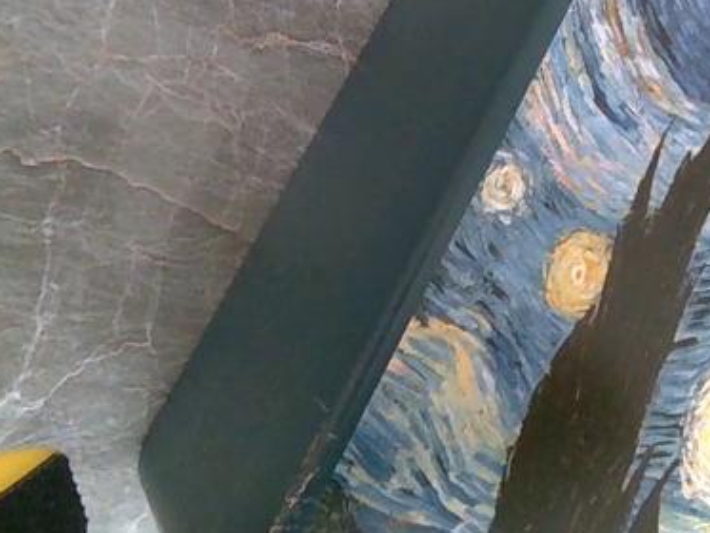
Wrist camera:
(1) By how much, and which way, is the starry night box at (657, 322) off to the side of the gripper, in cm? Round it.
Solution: right 3
